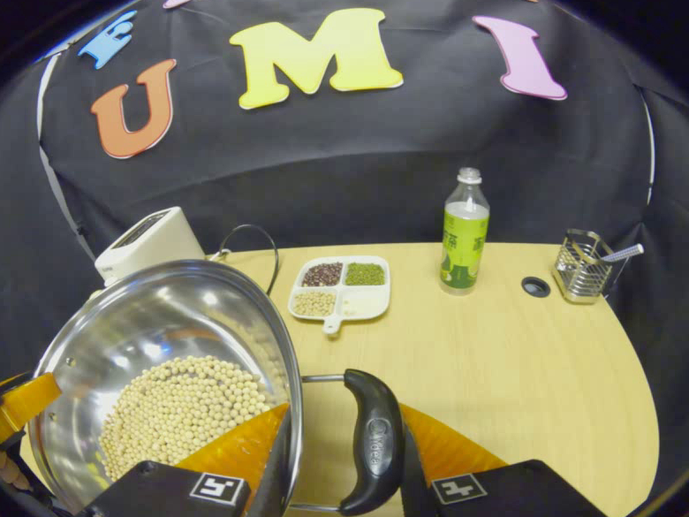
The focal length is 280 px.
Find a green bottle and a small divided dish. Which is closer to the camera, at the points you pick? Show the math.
Green bottle: pixel (466, 206), depth ~ 33.1 cm
Small divided dish: pixel (360, 299), depth ~ 44.5 cm
Compare the depths: 33.1 < 44.5
Closer: green bottle
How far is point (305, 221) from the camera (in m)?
0.683
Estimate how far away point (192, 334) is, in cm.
23.1
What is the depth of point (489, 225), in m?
0.618
